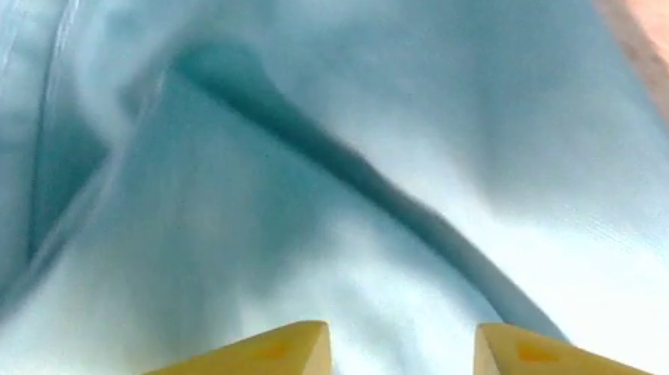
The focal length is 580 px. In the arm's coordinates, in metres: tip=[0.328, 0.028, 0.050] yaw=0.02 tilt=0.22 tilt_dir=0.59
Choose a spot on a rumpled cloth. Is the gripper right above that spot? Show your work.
Rumpled cloth: pixel (365, 8)
Going straight down, the gripper lands at: (372, 238)
Offset right in the picture ≈ 0.000 m
Offset up in the picture ≈ 0.050 m
Picture right, in the arm's axes = (cos(yaw), sin(yaw)) = (cos(0.02), sin(0.02)) = (1.000, 0.020)
Picture up, in the arm's axes = (-sin(yaw), cos(yaw)) = (-0.020, 1.000)
Move = offset right × picture right + offset up × picture up = 0.000 × (1.000, 0.020) + 0.050 × (-0.020, 1.000) = (-0.001, 0.050) m
Target = tip + move = (0.328, 0.028) + (-0.001, 0.050) = (0.327, 0.078) m
Length of the move = √((-0.001)² + 0.050²) = 0.050 m
Lined up (within 0.02 m)? 0.050 ≥ 0.02, so no
